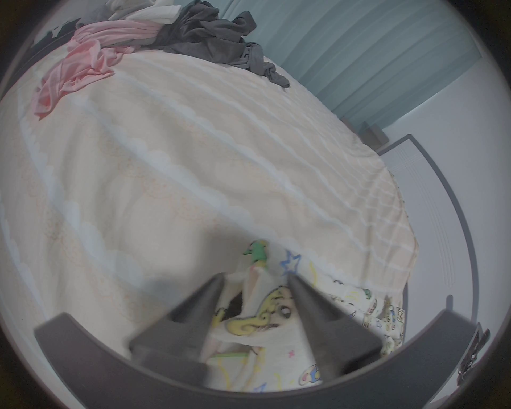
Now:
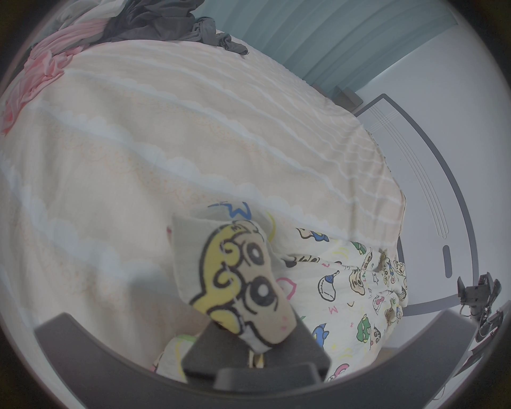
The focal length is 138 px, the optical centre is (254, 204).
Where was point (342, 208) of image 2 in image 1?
[357, 256]
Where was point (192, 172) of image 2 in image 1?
[248, 223]
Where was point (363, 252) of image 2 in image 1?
[370, 297]
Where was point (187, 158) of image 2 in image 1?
[244, 210]
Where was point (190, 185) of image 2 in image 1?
[245, 235]
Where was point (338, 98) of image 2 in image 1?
[365, 135]
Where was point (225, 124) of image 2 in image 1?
[273, 175]
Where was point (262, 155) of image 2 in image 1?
[300, 208]
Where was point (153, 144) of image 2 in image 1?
[216, 192]
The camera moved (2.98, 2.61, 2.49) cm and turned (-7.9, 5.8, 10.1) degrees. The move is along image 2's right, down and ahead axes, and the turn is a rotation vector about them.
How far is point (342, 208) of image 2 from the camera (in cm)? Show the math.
In image 1: (357, 256)
Lens distortion: too large to triangulate
Depth by eye: about 20.9 cm
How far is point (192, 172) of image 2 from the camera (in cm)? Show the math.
In image 1: (248, 223)
Lens distortion: small
Without the rotation = (248, 223) rotated by (7.9, -5.8, -10.1) degrees = (236, 206)
Disparity in x = 236 - 192 = 44 px
Pixels from centre = 236 - 254 = -18 px
Depth = (focal length * move right - pixels from centre * move ahead) / disparity = (138 * 2.98 - (-18) * 2.49) / 44 = (411.24 - (-44.82)) / 44 = 456.06 / 44 = 10.4 cm
